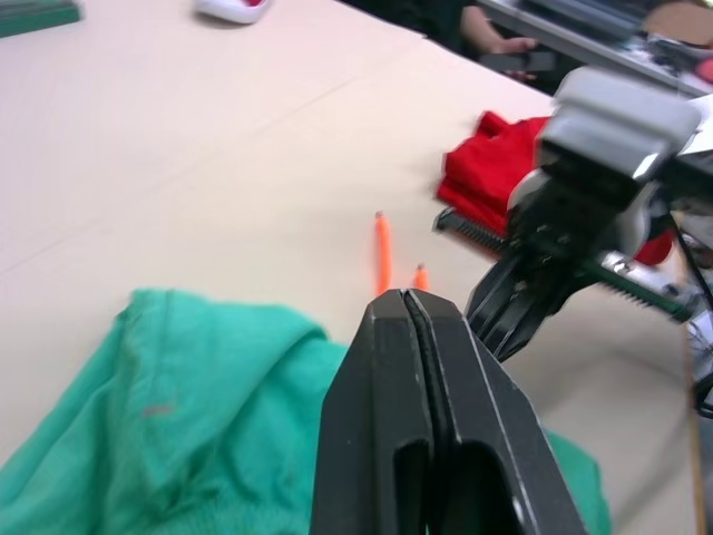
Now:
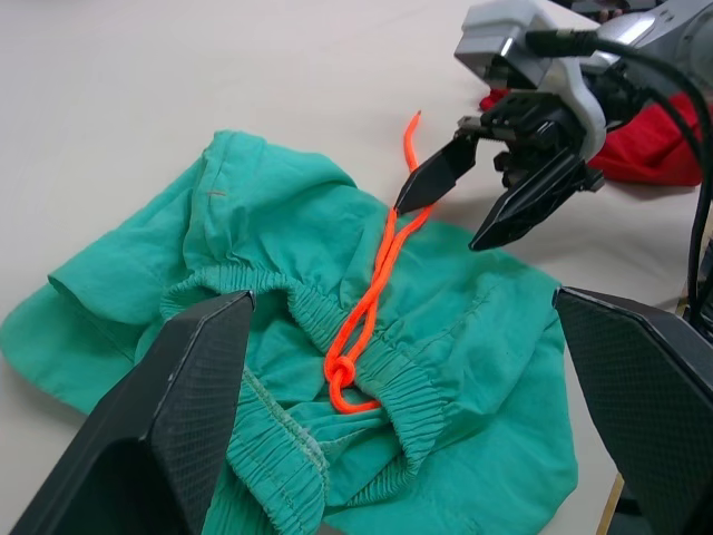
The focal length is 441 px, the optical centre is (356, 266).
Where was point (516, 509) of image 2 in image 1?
out of view
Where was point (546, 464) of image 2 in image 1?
out of view
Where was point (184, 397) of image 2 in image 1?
on the gripper
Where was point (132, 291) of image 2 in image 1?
out of view
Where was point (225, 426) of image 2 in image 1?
on the gripper
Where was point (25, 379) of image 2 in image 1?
out of view
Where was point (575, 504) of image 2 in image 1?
out of view
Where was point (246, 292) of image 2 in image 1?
on the gripper
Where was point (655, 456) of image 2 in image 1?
on the gripper
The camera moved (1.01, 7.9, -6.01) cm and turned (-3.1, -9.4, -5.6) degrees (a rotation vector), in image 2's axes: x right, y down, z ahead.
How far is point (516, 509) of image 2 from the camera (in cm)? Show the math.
Match in image 1: out of view, so can't triangulate
Depth by eye: about 18.8 cm
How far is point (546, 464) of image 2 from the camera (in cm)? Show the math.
Match in image 1: out of view, so can't triangulate
Depth by eye: about 19.7 cm
